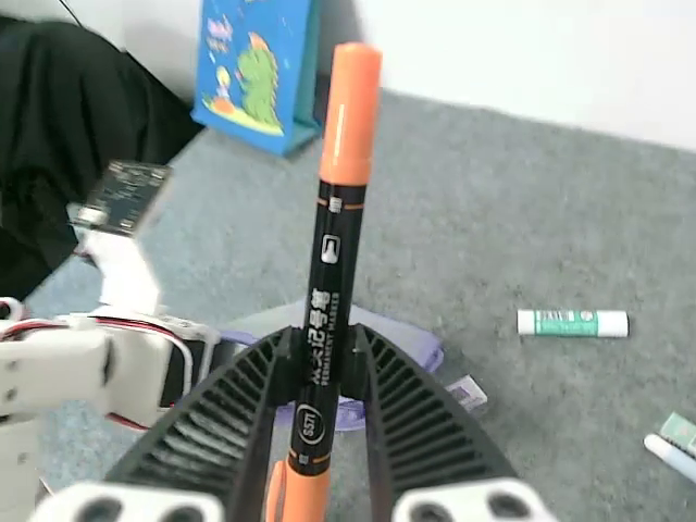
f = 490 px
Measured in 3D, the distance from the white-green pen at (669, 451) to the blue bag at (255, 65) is 0.611 m.
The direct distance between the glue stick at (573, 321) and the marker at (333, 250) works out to 0.347 m.
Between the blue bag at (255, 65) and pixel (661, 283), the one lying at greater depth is the blue bag at (255, 65).
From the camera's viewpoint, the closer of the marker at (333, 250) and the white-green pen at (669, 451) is the marker.
